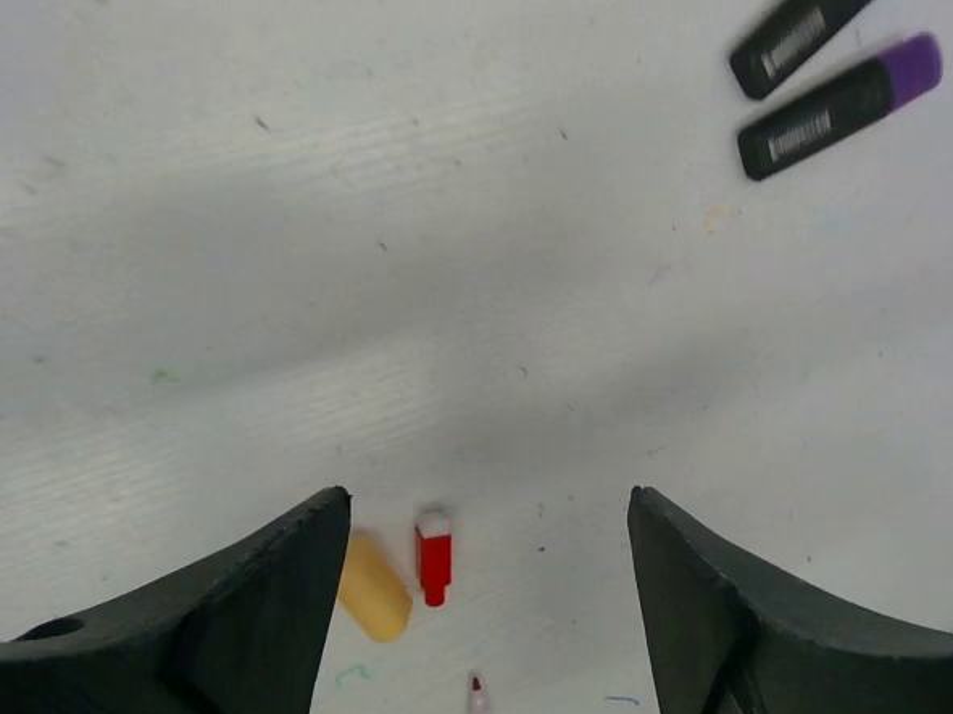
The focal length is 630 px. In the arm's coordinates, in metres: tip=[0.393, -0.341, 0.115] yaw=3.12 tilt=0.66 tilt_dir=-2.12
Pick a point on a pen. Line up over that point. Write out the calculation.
Pen: at (478, 700)
Going straight down, the gripper lands at: (401, 383)
Error right in the image ≈ 0.028 m
Error up in the image ≈ -0.156 m
Image right, in the arm's axes = (cos(yaw), sin(yaw)) = (cos(3.12), sin(3.12)) = (-1.000, 0.022)
Image up, in the arm's axes = (-sin(yaw), cos(yaw)) = (-0.022, -1.000)
Move = error right × image right + error up × image up = 0.028 × (-1.000, 0.022) + (-0.156) × (-0.022, -1.000) = (-0.025, 0.157) m
Target = tip + move = (0.393, -0.341) + (-0.025, 0.157) = (0.368, -0.184) m
Distance to move = √((-0.025)² + 0.157²) = 0.159 m
Lined up already (within 0.02 m)? 0.159 ≥ 0.02, so no
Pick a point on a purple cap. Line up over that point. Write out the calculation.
Purple cap: at (911, 63)
Going straight down, the gripper lands at: (401, 383)
Error right in the image ≈ 0.227 m
Error up in the image ≈ 0.129 m
Image right, in the arm's axes = (cos(yaw), sin(yaw)) = (cos(3.12), sin(3.12)) = (-1.000, 0.022)
Image up, in the arm's axes = (-sin(yaw), cos(yaw)) = (-0.022, -1.000)
Move = error right × image right + error up × image up = 0.227 × (-1.000, 0.022) + 0.129 × (-0.022, -1.000) = (-0.230, -0.124) m
Target = tip + move = (0.393, -0.341) + (-0.230, -0.124) = (0.163, -0.465) m
Distance to move = √((-0.230)² + (-0.124)²) = 0.261 m
Lined up already (within 0.02 m)? 0.261 ≥ 0.02, so no
